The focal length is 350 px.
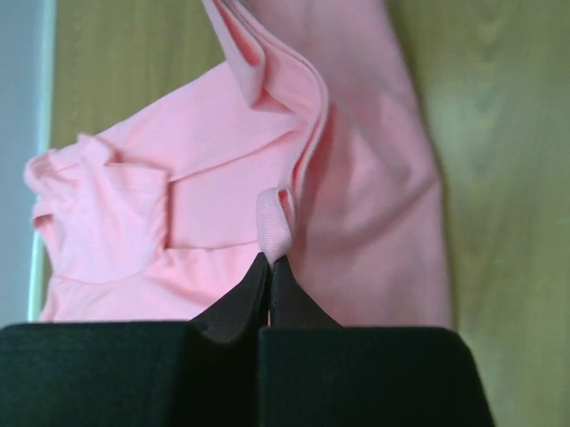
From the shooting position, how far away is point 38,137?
490 mm

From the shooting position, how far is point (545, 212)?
0.18 m

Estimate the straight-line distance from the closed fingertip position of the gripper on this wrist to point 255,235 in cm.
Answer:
12.7

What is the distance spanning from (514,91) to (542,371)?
149 millimetres

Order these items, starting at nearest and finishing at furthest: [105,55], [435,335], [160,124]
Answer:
[435,335] < [160,124] < [105,55]

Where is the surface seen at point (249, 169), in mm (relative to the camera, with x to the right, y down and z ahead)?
(-30, -39, 281)

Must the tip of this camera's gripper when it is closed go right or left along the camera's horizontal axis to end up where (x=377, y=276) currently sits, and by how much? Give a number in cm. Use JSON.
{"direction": "right", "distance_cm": 5.5}

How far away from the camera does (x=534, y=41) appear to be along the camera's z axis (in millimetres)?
182

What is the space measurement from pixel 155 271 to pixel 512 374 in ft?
0.97

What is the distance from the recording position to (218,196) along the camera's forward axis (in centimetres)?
29.6

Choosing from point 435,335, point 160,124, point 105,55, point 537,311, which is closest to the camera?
point 435,335

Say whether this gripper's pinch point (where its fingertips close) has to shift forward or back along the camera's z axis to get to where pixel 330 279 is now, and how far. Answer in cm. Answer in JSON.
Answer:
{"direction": "forward", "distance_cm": 3.5}

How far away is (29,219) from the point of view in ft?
1.62

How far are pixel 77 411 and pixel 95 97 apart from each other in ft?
1.51

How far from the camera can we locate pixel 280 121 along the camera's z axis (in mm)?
261

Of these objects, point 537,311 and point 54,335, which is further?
point 537,311

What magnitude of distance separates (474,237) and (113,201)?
0.34 m

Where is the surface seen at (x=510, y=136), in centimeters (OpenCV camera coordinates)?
(12.1, -4.4, 18.7)

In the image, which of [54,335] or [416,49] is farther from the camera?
[416,49]

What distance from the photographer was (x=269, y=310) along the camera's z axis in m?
0.09

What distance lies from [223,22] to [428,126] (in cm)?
13.2

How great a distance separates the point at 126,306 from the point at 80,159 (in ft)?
0.59

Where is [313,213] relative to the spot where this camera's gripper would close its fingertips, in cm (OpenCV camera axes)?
(1.9, -1.9, 3.2)

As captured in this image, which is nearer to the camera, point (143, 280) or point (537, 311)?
point (537, 311)

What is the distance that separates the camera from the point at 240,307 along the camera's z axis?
0.288 feet

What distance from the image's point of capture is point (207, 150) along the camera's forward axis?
0.997 ft

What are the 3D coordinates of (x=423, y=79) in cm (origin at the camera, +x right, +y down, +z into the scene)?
(8.3, -8.5, 21.2)
